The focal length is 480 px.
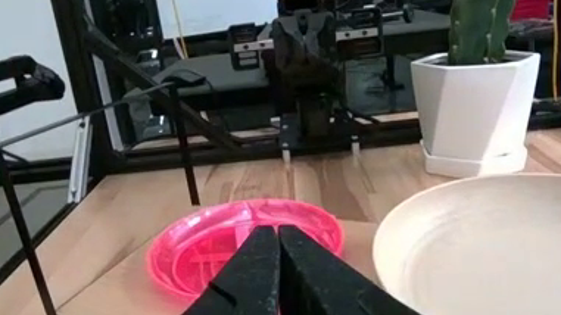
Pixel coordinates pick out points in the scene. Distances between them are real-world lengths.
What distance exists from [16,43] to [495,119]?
304.8cm

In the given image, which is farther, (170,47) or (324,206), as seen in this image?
(170,47)

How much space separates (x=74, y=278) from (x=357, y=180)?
1.228 feet

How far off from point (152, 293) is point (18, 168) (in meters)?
0.583

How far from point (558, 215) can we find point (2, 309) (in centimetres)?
48.0

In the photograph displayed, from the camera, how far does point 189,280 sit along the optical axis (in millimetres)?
371

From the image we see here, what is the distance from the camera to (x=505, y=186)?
1.189 feet

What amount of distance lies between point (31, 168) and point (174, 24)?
7.897ft

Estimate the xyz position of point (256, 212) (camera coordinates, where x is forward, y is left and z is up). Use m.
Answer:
(0.443, 0.023, -0.051)

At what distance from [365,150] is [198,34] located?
250.9cm

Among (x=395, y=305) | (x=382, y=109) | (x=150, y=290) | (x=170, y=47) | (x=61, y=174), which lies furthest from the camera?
(x=170, y=47)

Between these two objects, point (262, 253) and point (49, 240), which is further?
point (49, 240)

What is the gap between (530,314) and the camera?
0.915ft

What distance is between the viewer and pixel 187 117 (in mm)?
773

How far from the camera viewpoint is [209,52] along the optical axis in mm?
3093

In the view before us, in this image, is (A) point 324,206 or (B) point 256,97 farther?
(B) point 256,97

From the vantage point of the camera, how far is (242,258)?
0.278 ft

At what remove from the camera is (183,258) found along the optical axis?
1.298 ft

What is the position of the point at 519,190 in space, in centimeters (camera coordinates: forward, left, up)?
(36.0, -16.9, -2.4)

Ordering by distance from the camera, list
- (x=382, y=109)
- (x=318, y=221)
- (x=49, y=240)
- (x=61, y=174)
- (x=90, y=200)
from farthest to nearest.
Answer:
(x=382, y=109)
(x=61, y=174)
(x=90, y=200)
(x=49, y=240)
(x=318, y=221)

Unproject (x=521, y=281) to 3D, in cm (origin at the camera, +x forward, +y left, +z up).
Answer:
(30.3, -14.5, -7.6)

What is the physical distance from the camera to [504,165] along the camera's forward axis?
24.27 inches

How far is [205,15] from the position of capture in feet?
9.856
